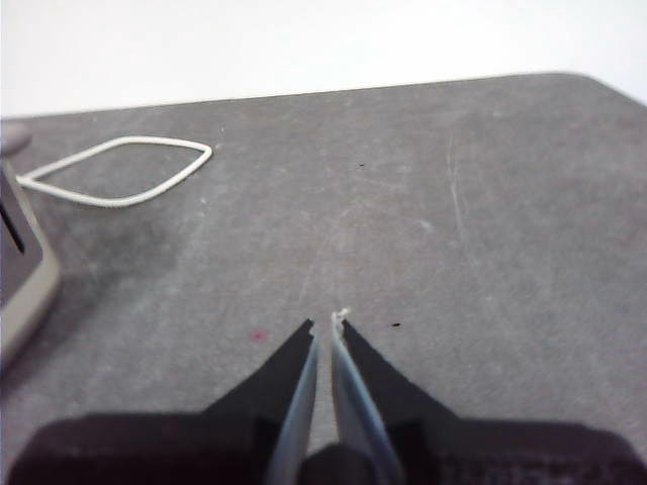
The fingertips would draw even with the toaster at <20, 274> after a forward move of 137 mm.
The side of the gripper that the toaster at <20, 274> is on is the left.
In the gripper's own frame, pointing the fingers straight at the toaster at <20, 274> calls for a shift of 189 mm left and 47 mm down.
